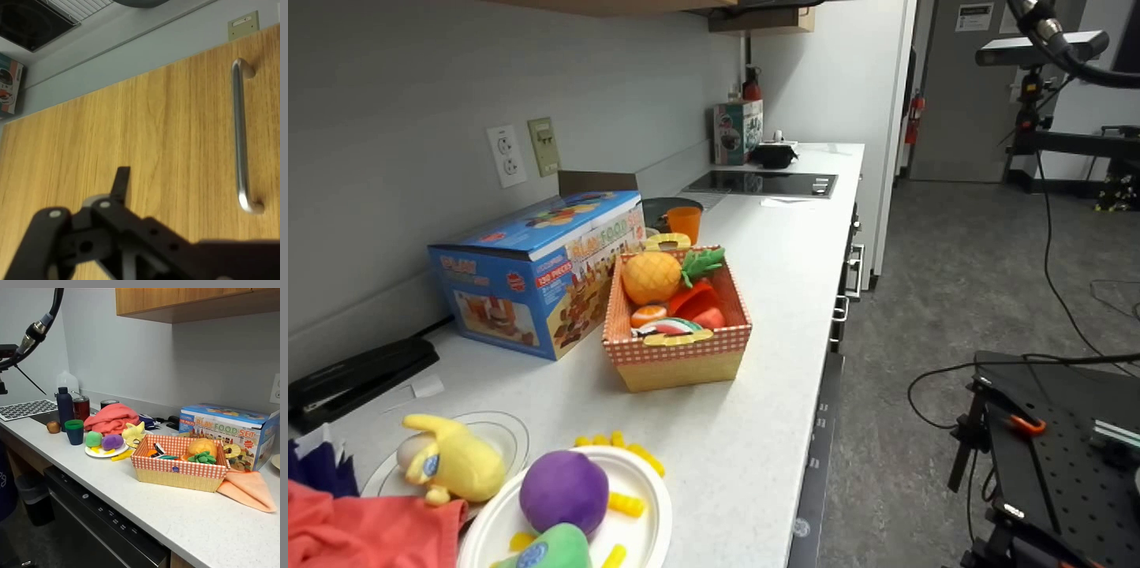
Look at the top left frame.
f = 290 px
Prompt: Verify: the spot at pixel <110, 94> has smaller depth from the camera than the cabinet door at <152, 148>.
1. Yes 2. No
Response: 2. No

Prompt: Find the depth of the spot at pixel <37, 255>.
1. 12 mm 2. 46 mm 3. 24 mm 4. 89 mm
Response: 4. 89 mm

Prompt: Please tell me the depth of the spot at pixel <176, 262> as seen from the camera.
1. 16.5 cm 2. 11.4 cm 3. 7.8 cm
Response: 3. 7.8 cm

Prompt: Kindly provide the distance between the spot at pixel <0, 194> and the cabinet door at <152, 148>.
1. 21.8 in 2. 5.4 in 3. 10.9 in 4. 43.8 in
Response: 3. 10.9 in

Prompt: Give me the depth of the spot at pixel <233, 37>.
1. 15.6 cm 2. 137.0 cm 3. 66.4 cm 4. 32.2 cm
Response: 3. 66.4 cm

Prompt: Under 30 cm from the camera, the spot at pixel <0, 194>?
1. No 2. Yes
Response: 1. No

